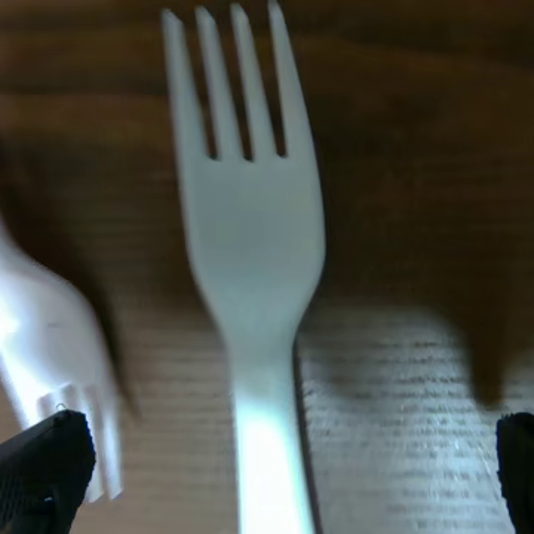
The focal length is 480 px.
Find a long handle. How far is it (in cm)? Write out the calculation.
Location: (273, 484)
Endpoints: (238, 443), (300, 440)
Size in pixels = sqrt((300 - 238)**2 + (443 - 440)**2) = 62 px
Actual size ~ 1.4 cm
Distance from the camera = focal length * actual size / size in pixels = 480 * 1.4 / 62 = 10.8 cm
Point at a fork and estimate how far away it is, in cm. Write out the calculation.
Location: (252, 212)
Endpoints: (194, 277), (323, 262)
Size in pixels = sqrt((323 - 194)**2 + (277 - 262)**2) = 130 px
Actual size ~ 2.6 cm
Distance from the camera = focal length * actual size / size in pixels = 480 * 2.6 / 130 = 9.6 cm
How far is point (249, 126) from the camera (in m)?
0.088
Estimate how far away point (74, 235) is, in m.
0.099
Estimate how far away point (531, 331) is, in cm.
9.5
